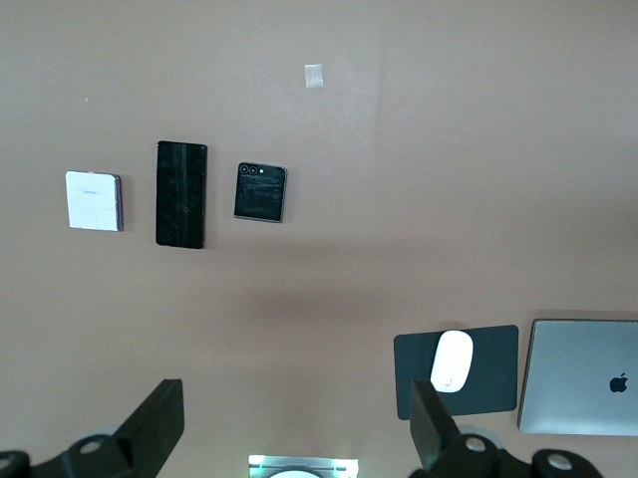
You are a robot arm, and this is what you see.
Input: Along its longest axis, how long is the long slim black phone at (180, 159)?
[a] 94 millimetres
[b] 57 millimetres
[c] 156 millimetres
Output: c
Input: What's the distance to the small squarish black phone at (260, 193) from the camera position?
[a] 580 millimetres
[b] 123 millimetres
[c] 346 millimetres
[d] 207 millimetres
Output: a
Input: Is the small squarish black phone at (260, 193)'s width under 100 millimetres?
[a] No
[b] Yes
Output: b
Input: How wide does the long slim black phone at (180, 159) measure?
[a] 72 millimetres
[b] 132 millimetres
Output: a
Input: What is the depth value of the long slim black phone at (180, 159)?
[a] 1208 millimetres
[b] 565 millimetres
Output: b
